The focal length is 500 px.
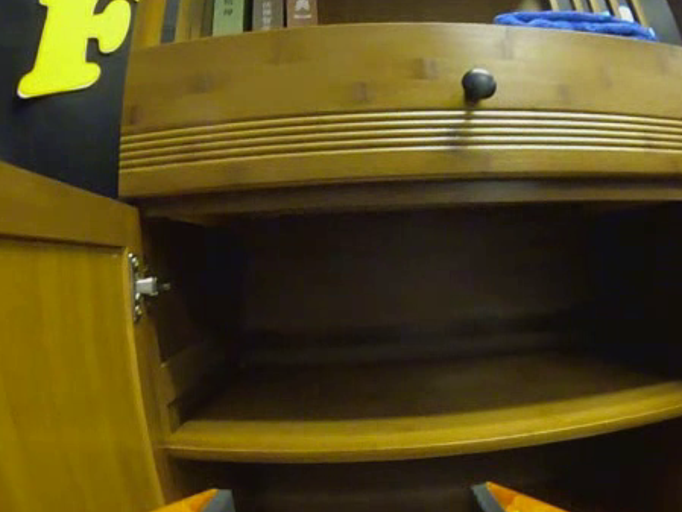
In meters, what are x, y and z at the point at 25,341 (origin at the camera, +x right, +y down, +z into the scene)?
(-0.154, 0.046, 0.198)

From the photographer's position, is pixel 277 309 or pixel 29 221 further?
pixel 277 309

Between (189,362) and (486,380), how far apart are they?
13.23 inches

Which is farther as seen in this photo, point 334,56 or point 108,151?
point 108,151

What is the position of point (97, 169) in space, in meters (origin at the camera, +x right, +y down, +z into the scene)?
(-0.434, -0.177, 0.779)

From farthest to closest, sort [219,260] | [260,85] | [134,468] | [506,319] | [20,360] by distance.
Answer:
1. [506,319]
2. [219,260]
3. [260,85]
4. [134,468]
5. [20,360]

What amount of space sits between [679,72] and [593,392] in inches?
14.76

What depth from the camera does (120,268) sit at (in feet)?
1.090

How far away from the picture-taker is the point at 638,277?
22.15 inches

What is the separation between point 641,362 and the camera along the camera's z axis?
20.32 inches

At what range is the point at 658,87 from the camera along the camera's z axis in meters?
0.350

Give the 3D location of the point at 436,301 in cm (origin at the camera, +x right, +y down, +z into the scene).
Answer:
(14.4, 7.8, 71.8)

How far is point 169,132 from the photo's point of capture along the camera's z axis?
1.179 ft

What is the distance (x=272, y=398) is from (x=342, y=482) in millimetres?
309

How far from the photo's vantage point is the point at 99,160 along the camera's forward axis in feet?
2.558

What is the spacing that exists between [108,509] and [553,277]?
2.277ft

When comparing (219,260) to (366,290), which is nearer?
(219,260)

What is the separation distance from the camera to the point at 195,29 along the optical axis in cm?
52.8

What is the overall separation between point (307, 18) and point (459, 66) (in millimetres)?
342

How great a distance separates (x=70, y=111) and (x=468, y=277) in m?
0.784

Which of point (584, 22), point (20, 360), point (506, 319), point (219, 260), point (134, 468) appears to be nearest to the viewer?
point (20, 360)

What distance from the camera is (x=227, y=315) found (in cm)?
65.9

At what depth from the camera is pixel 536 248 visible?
722mm
